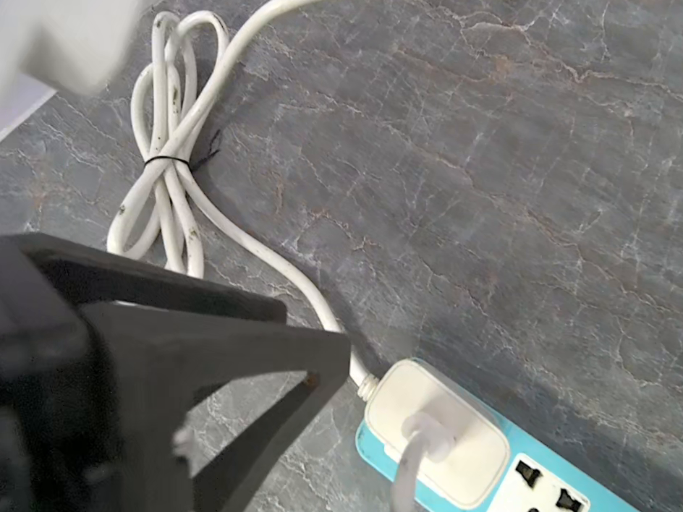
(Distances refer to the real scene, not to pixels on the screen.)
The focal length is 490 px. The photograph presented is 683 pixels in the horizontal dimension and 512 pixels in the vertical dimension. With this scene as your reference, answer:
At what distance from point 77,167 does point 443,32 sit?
24.2 centimetres

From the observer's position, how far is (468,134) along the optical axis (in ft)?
0.91

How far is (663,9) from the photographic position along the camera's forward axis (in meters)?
0.27

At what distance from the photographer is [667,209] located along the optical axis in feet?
0.78

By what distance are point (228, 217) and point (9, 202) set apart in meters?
0.15

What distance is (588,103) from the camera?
266 millimetres

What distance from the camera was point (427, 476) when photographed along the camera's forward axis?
0.18 meters

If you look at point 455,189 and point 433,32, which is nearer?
point 455,189

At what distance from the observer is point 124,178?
316 millimetres

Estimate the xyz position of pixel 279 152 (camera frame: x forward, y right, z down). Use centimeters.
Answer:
(29.9, -3.5, -5.7)

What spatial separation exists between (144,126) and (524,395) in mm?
269

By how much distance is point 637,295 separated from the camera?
0.749 ft

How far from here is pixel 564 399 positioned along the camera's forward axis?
22.1cm

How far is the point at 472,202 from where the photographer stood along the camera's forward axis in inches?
10.34

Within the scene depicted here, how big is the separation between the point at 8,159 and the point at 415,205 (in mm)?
267

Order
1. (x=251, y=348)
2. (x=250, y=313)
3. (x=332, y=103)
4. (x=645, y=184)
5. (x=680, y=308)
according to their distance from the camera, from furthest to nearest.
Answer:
(x=332, y=103) > (x=645, y=184) > (x=680, y=308) > (x=250, y=313) > (x=251, y=348)

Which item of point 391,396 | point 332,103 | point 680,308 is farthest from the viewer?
point 332,103

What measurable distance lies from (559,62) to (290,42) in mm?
167

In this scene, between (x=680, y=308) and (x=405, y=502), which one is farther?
(x=680, y=308)

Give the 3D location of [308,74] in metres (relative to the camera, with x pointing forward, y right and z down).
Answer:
(0.312, -0.018, -0.105)

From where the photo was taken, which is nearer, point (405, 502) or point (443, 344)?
point (405, 502)

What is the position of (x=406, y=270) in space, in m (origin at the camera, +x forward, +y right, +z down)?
(0.259, 0.037, 0.007)

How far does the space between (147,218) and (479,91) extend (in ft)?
0.68
